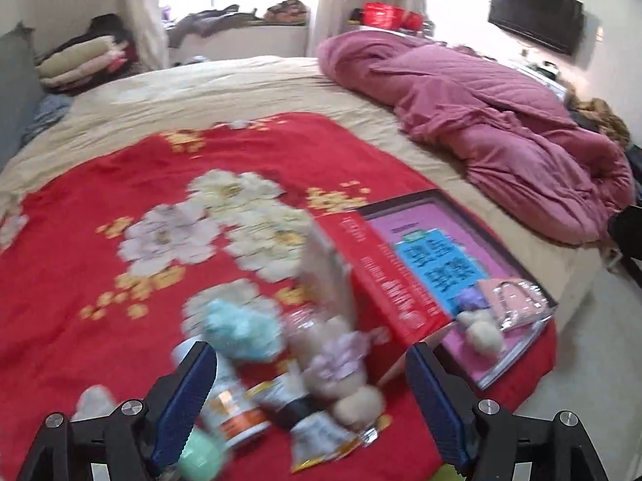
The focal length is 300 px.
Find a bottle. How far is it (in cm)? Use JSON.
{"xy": [232, 409], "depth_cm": 22.8}
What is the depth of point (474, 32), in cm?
170.1
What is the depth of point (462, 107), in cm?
62.3
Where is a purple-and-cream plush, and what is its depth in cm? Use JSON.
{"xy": [480, 327], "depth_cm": 29.6}
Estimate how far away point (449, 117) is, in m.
0.619
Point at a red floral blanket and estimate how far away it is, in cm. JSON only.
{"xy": [76, 273], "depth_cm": 34.0}
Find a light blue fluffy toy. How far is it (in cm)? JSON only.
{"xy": [242, 327], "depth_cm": 27.6}
